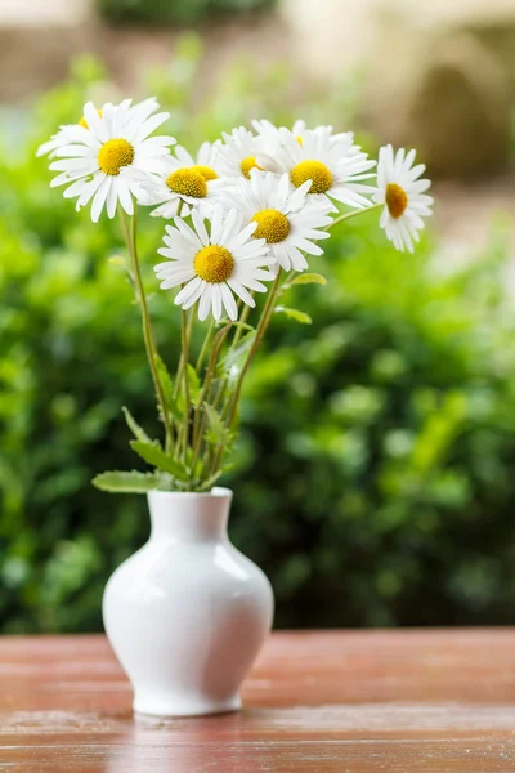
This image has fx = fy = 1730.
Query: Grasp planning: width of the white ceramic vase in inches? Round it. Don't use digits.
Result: Three inches
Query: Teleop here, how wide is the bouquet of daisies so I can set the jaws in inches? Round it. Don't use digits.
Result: Seven inches
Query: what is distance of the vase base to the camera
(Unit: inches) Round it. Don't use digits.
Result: Thirty inches
